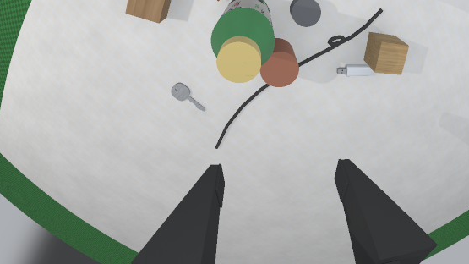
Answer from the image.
how much do we shift the wrist sideways to center the fingers on the cylinder at (280, 65)
Roughly is fine.
right by 12 mm
How far do I shift left or right to line up with the cap?
Options: right by 40 mm | left by 40 mm
right by 40 mm
How far from the tips of my gripper is the bottle?
Options: 116 mm | 82 mm
82 mm
how much distance between gripper fingers and the plug
Options: 1046 mm | 101 mm | 479 mm | 219 mm
219 mm
Is the spot at (27, 29) still farther away than 300 mm along the line the tool tip is pointing?
Options: Yes | No
No
How far forward of the tool tip is the cube at (385, 53), along the tool axis?
Options: 273 mm | 159 mm
159 mm
side-to-side offset of the key from fingertips
Options: right by 115 mm | left by 115 mm
left by 115 mm
